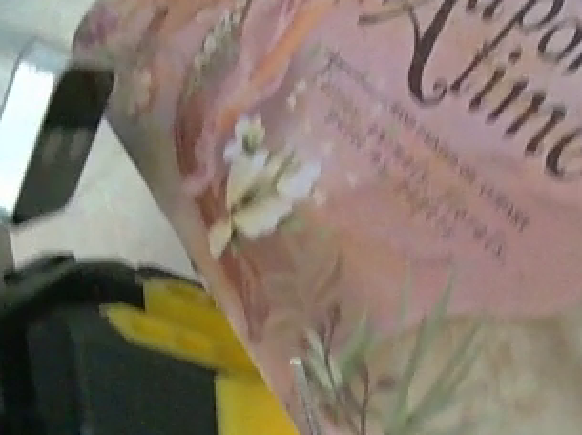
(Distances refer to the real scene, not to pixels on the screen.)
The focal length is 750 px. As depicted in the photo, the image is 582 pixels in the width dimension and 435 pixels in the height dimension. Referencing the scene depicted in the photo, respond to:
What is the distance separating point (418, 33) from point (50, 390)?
4.59 inches

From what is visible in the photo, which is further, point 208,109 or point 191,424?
point 208,109

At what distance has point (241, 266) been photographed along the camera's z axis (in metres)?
0.18

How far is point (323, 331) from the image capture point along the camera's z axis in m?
0.16

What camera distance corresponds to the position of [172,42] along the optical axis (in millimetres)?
215

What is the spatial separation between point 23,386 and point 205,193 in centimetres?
6.4

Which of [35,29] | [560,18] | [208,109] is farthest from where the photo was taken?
[35,29]

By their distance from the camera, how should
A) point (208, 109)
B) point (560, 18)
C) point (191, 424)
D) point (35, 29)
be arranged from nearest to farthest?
point (560, 18) → point (191, 424) → point (208, 109) → point (35, 29)

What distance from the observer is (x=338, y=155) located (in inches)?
6.71

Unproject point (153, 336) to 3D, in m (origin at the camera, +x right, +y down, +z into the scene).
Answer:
(-0.033, 0.029, 0.180)

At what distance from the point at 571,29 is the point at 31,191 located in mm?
127

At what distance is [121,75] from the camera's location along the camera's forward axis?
0.747 ft

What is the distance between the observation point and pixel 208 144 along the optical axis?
19.4 cm

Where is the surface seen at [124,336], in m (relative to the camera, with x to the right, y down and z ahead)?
(-0.038, 0.028, 0.175)

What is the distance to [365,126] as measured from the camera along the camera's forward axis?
0.17 m

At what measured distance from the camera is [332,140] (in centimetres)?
17.2

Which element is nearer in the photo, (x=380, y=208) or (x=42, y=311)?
(x=380, y=208)

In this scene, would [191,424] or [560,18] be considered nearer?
[560,18]

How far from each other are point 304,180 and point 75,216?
0.31m

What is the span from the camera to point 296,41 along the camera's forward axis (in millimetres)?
183

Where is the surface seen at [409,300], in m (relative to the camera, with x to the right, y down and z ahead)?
(0.023, 0.016, 0.145)

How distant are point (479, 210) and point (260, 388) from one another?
6.8 cm

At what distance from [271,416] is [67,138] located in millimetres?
86
